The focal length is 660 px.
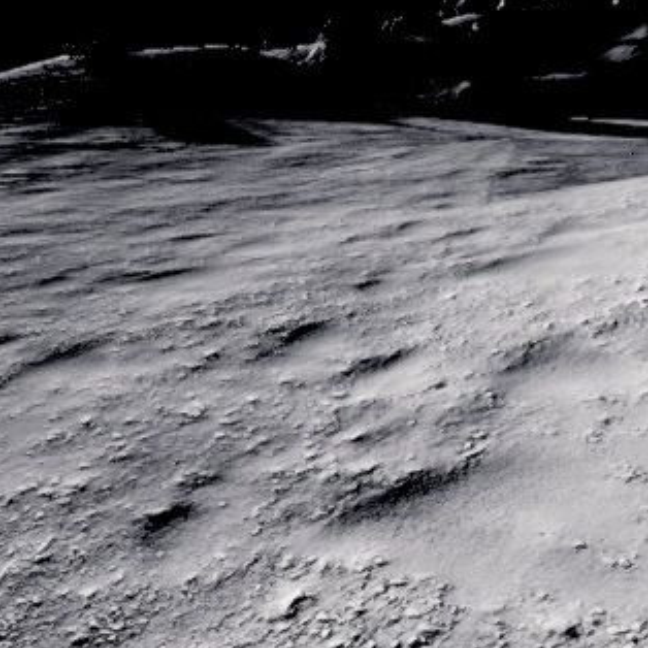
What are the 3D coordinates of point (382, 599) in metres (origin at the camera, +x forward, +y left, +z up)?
(2.72, -0.26, -1.20)

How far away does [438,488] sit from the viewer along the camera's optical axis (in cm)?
344

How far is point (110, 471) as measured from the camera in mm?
4141

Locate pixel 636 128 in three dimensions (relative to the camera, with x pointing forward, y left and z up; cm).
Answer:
(2308, -1011, 605)

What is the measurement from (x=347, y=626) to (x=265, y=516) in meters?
1.06

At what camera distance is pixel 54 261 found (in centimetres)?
938

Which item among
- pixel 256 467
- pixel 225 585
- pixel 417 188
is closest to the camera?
pixel 225 585

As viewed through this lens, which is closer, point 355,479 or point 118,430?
point 355,479

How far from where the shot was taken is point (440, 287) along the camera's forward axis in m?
6.75

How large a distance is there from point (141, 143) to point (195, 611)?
1794cm

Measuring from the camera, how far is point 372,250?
8.54 m

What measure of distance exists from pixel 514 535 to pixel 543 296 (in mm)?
3305

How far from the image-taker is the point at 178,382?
5.32 metres

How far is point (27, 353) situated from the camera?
20.7 feet

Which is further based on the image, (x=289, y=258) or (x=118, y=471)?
(x=289, y=258)

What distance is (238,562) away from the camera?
3.20m

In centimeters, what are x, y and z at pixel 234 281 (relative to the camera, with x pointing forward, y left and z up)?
(787, 104, 43)

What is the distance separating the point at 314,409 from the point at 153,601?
6.51 ft

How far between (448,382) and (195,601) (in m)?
2.42

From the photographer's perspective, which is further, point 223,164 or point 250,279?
point 223,164

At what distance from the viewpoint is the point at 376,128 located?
2093 centimetres

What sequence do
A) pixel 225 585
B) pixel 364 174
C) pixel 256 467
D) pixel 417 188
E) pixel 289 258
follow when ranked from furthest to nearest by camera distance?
1. pixel 364 174
2. pixel 417 188
3. pixel 289 258
4. pixel 256 467
5. pixel 225 585

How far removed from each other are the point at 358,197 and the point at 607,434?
9066 millimetres
